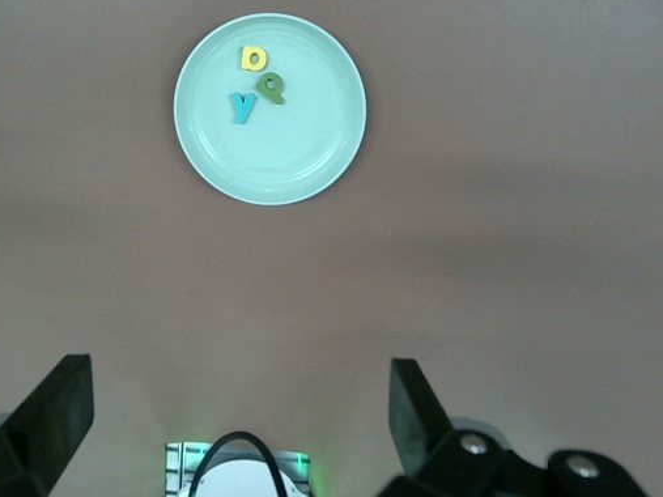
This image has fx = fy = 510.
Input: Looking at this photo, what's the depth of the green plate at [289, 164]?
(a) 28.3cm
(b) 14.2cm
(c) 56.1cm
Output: c
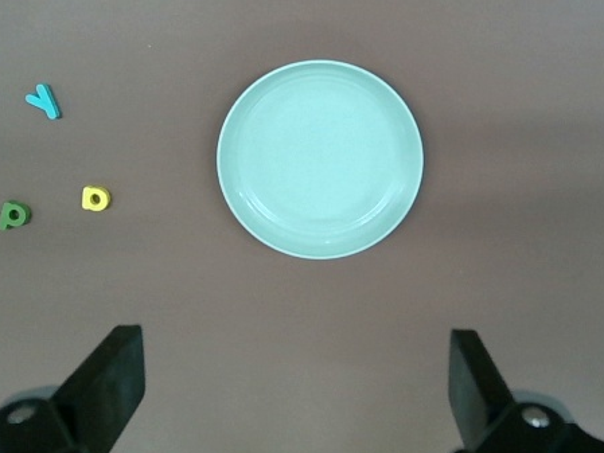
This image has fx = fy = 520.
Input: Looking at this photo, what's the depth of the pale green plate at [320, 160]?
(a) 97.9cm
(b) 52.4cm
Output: b
